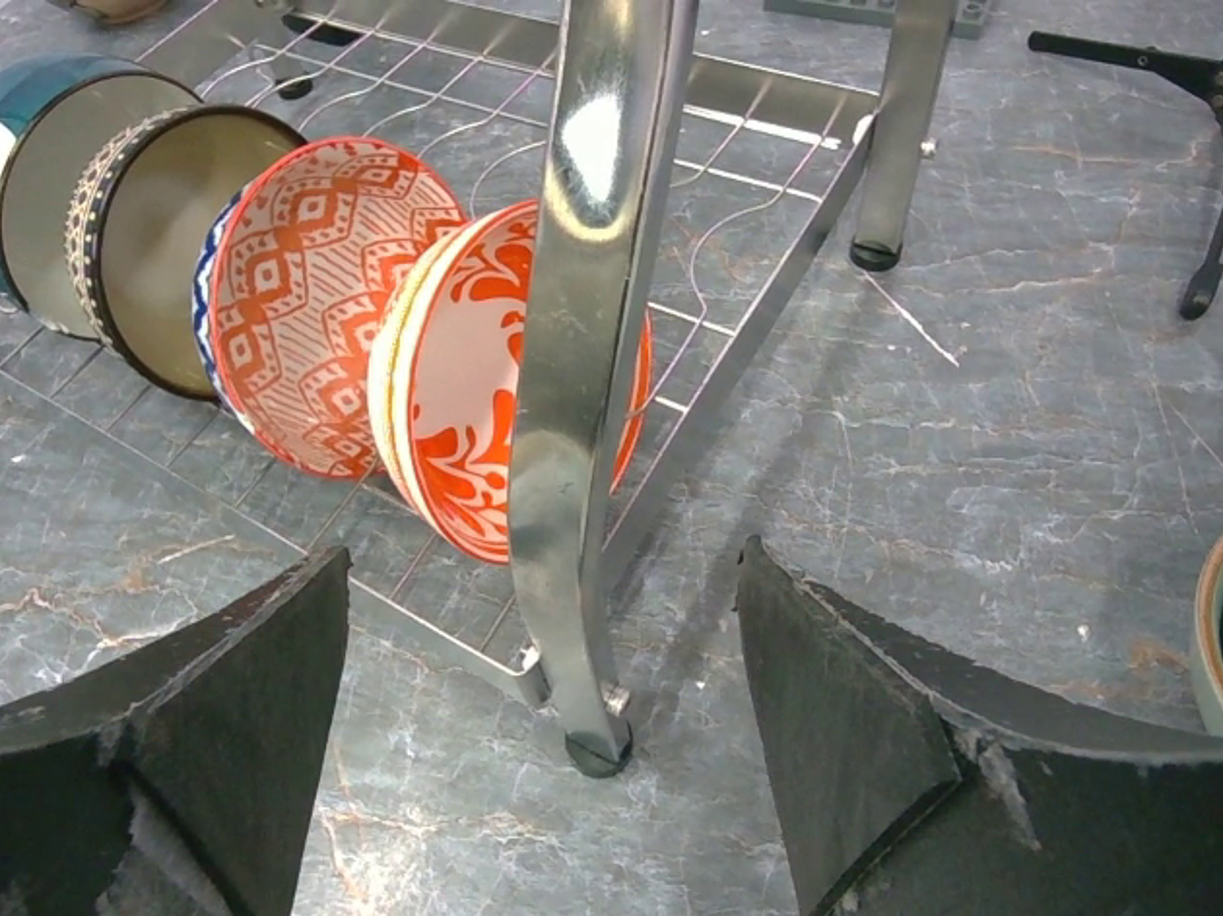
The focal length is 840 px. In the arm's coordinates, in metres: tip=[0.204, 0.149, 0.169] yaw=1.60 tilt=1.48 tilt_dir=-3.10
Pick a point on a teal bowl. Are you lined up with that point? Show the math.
Teal bowl: at (55, 105)
Spot straight below the gripper: (582, 686)
Error right in the picture ≈ -0.177 m
Error up in the picture ≈ 0.201 m
Picture right, in the arm's axes = (cos(yaw), sin(yaw)) = (cos(1.60), sin(1.60)) = (-0.029, 1.000)
Picture up, in the arm's axes = (-sin(yaw), cos(yaw)) = (-1.000, -0.029)
Move = error right * picture right + error up * picture up = -0.177 * (-0.029, 1.000) + 0.201 * (-1.000, -0.029) = (-0.196, -0.183) m
Goal = tip + move = (0.204, 0.149) + (-0.196, -0.183) = (0.008, -0.034) m
Distance to move = sqrt((-0.196)^2 + (-0.183)^2) = 0.268 m
Lined up (within 0.02 m)? 0.268 >= 0.02, so no
